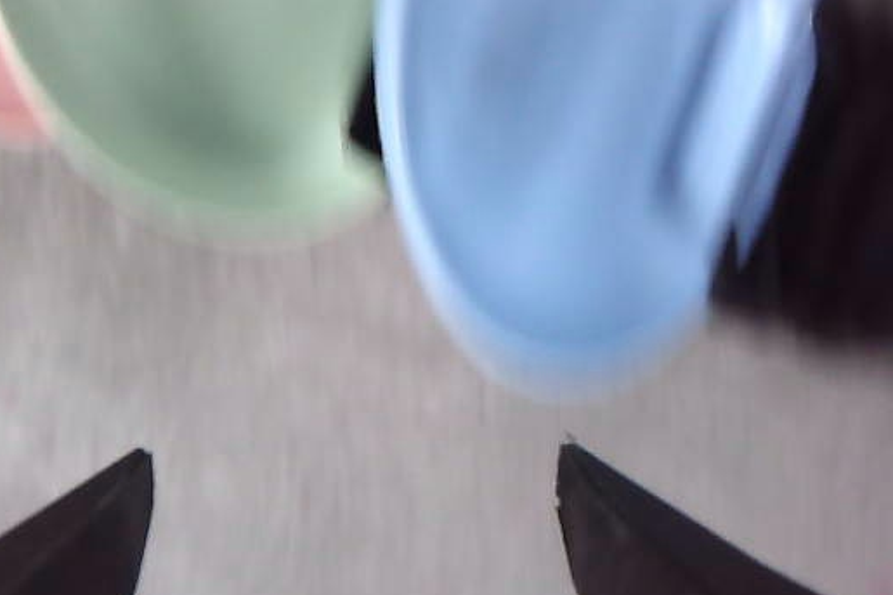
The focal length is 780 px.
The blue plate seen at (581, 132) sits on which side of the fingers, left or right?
right
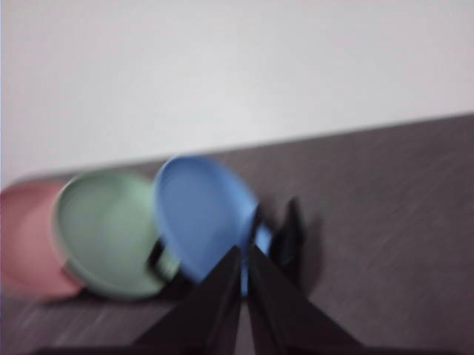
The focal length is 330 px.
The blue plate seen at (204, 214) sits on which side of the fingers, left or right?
left
